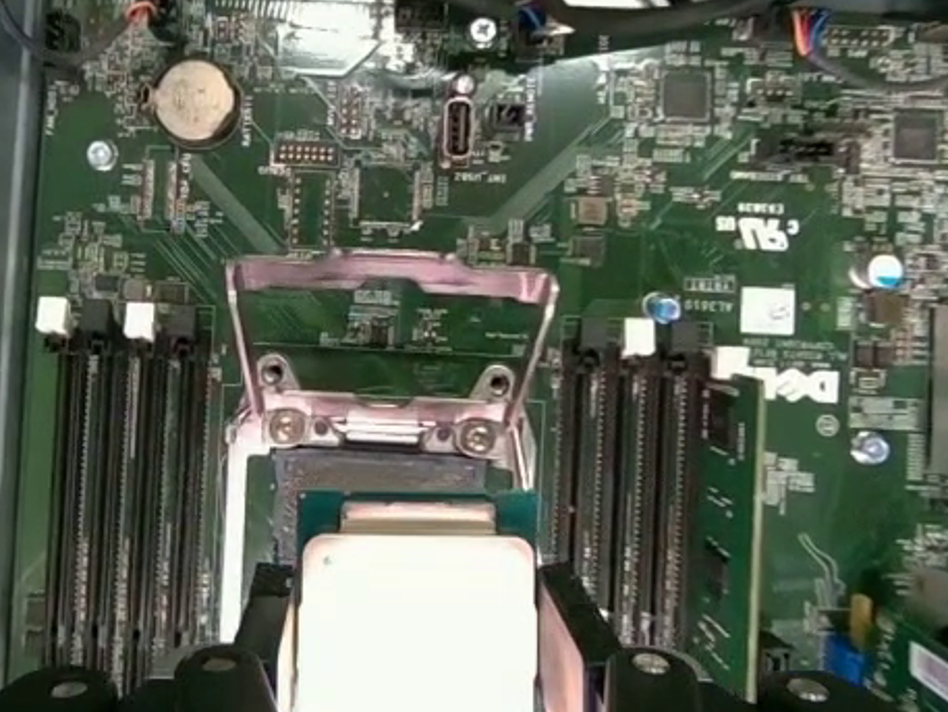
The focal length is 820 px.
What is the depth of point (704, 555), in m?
0.191
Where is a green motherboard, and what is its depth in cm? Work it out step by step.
Pixel: (693, 250)
Edges: (41, 335), (937, 354)
Apparent size = sqrt((937 - 41)^2 + (354 - 335)^2) = 896 px
Real size: about 21.9 cm
Distance = focal length * real size / apparent size = 820 * 21.9 / 896 = 20.0 cm
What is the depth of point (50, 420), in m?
0.203
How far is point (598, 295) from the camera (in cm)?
20.4
